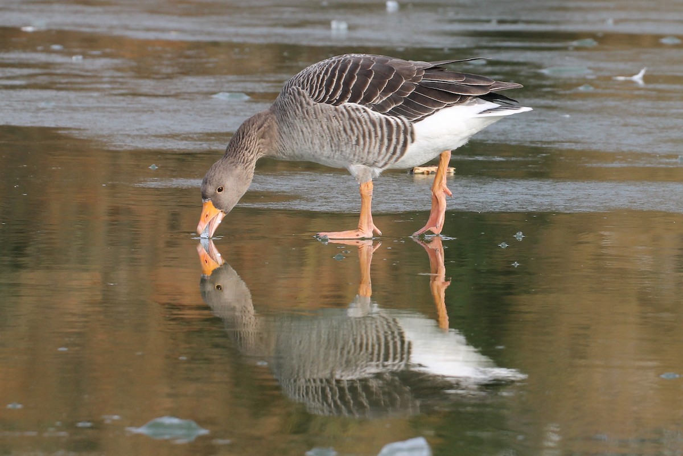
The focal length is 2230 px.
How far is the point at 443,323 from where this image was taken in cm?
1079

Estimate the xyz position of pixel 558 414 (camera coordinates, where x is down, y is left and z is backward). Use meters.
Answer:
(0.71, -0.83, -8.52)

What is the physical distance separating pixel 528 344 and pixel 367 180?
16.8ft

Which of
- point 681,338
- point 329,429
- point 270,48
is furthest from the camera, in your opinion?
point 270,48

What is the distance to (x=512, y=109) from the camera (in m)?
14.3

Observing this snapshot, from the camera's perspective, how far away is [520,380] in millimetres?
9227

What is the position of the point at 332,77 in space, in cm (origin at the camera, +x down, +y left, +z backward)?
(-100, 6, -1483)

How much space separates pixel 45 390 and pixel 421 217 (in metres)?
7.45

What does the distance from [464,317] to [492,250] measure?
114 inches

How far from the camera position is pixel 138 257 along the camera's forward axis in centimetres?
1310

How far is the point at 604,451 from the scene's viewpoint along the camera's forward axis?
7.81 m

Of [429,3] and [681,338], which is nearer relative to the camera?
[681,338]

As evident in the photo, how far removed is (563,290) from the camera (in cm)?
1200

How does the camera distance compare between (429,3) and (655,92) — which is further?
(429,3)

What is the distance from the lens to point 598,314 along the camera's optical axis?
11.1m

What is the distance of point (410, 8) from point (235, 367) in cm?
4282

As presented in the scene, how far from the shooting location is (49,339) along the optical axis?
9.99 meters

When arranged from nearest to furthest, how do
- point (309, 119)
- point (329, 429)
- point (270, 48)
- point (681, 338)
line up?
point (329, 429), point (681, 338), point (309, 119), point (270, 48)

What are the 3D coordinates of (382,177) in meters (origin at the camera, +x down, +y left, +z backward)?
(-0.44, -0.36, -19.48)

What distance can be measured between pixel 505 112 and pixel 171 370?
18.0ft

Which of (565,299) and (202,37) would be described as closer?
(565,299)

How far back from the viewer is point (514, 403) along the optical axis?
8.72m

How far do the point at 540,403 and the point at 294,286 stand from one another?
139 inches
